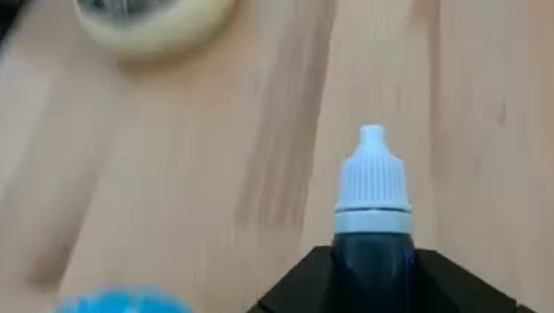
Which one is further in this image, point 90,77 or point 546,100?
point 90,77

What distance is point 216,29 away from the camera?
9.10 inches

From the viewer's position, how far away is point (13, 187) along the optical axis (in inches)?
8.61

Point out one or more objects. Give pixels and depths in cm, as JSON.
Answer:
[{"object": "small dark bottle", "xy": [373, 262], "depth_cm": 9.2}]

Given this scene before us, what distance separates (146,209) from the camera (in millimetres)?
191

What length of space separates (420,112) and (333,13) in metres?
0.070

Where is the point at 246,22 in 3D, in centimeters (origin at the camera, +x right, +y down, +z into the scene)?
(-1.4, -6.5, 23.0)

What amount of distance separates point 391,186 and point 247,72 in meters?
0.129

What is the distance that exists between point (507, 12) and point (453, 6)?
0.075 feet

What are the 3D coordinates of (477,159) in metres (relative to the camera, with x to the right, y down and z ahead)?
(0.072, 0.001, 0.160)

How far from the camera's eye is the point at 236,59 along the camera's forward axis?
0.719 feet

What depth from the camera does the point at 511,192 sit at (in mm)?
150

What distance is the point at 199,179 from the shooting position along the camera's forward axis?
191 mm

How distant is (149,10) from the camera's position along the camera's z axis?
21.3 centimetres

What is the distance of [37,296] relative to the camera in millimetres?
186

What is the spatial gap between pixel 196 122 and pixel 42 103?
0.089 metres

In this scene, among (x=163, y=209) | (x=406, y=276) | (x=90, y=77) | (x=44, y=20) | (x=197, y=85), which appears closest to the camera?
(x=406, y=276)
